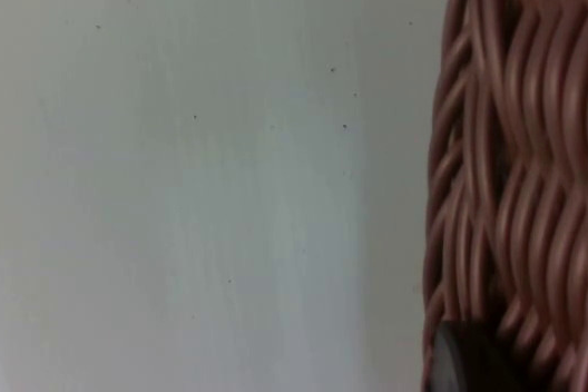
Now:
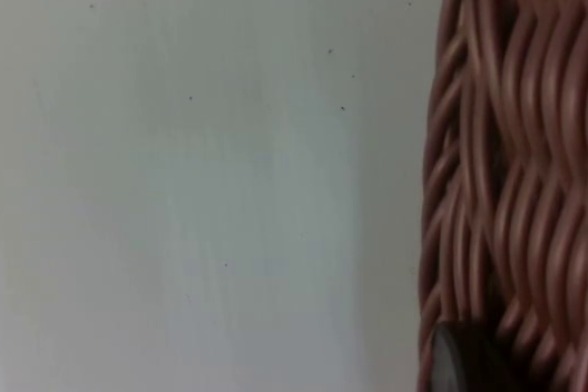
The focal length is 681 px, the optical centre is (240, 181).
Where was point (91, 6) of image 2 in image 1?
[99, 25]
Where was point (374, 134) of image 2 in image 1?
[377, 150]
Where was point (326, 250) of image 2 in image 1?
[330, 264]
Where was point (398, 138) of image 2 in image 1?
[400, 154]
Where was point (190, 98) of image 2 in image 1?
[196, 115]
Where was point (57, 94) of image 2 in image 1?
[65, 111]
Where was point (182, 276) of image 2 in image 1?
[186, 291]
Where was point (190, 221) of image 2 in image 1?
[195, 236]
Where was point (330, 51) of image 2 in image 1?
[333, 69]
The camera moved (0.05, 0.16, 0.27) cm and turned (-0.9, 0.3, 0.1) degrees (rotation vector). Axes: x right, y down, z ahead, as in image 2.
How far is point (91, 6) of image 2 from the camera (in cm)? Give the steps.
Match in image 1: (99, 25)
Lens distortion: small
Without the rotation = (99, 25) rotated by (0.9, -0.3, -0.1) degrees = (94, 14)
Shift in y = 14 − 6 = 8 px, too small to triangulate
Depth ≈ 20.9 cm
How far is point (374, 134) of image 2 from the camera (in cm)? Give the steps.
Match in image 1: (377, 150)
Lens distortion: small
Without the rotation = (377, 150) rotated by (0.9, -0.3, -0.1) degrees = (373, 139)
Shift in y = 139 − 134 = 5 px, too small to triangulate
Depth ≈ 25.1 cm
